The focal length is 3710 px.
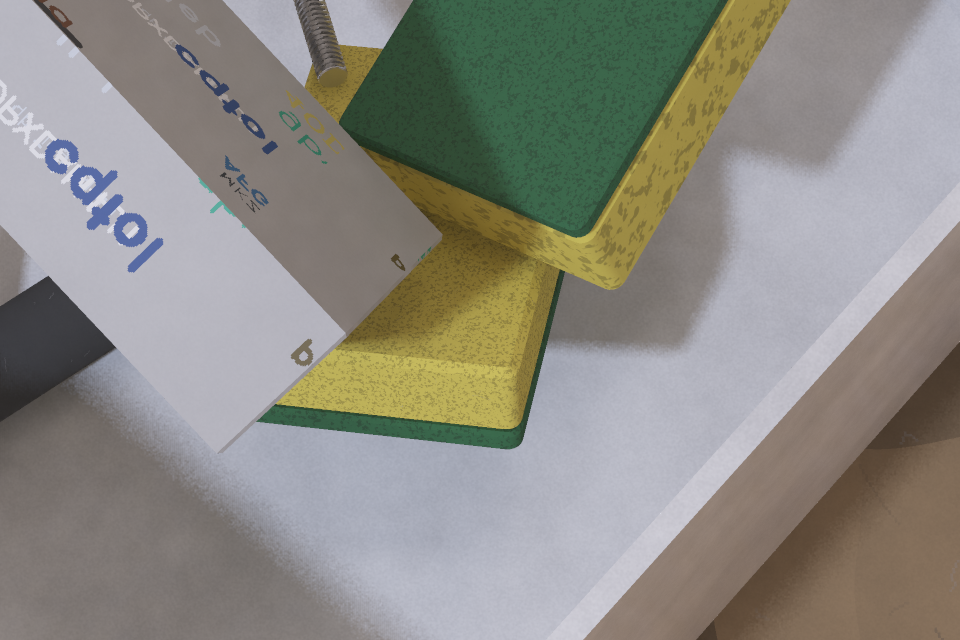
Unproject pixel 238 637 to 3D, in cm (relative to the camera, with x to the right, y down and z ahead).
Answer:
(-6.1, 8.0, 93.9)

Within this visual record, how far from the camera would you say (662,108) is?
859mm

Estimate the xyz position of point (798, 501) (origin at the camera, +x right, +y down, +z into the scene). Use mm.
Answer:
(80, 45, 929)

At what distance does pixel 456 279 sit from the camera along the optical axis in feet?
2.906

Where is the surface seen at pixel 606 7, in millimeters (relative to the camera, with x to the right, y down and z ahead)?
(30, -73, 870)

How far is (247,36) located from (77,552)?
0.532ft

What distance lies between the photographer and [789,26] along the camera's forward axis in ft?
3.337

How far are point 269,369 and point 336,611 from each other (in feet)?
0.596

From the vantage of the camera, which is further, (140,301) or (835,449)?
(835,449)

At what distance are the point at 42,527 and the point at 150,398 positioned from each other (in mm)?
45

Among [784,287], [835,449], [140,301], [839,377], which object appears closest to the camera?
[140,301]

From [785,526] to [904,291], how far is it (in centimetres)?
14.0

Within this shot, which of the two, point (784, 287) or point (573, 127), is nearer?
point (573, 127)

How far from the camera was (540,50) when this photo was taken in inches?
34.26

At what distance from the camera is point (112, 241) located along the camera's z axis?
2.540ft

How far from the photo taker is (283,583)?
0.946m

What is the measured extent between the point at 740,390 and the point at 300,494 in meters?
0.119

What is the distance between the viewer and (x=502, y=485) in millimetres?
960

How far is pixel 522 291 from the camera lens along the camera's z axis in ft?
2.893

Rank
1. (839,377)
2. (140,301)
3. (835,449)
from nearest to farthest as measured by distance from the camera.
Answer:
(140,301) < (839,377) < (835,449)

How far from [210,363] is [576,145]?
123 millimetres

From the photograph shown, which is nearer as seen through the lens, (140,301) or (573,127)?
(140,301)

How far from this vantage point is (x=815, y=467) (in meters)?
0.909
